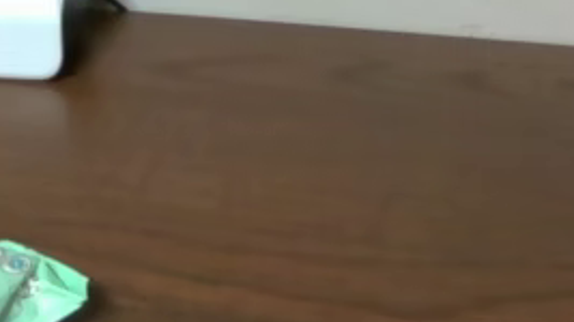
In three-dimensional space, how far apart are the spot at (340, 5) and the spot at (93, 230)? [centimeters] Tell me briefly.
Around 31.8 cm, point to point.
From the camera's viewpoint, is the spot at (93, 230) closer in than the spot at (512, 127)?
Yes
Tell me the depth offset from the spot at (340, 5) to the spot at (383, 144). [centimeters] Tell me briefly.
-14.1 cm.
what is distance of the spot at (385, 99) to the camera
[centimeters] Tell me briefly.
Looks like 49.6 cm.
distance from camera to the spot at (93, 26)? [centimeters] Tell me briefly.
57.3 cm.
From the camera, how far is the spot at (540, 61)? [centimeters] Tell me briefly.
56.5 cm, roughly.
